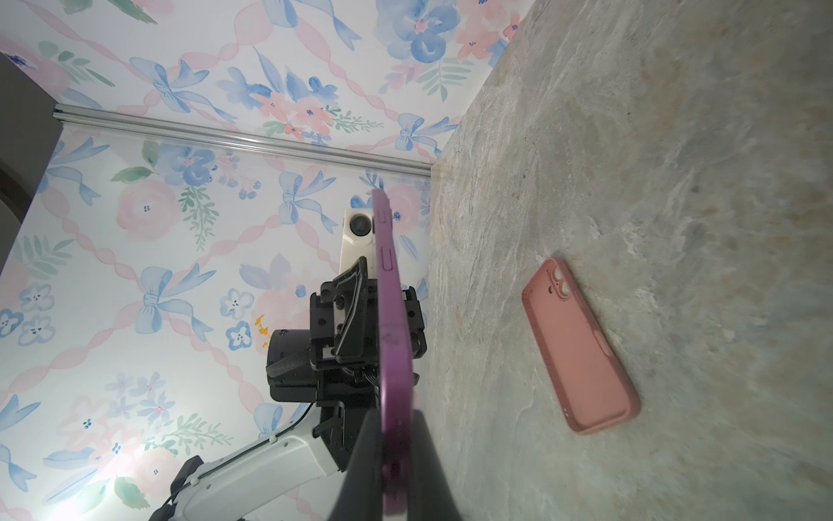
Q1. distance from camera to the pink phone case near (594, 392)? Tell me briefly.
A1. Close to 10.2 inches.

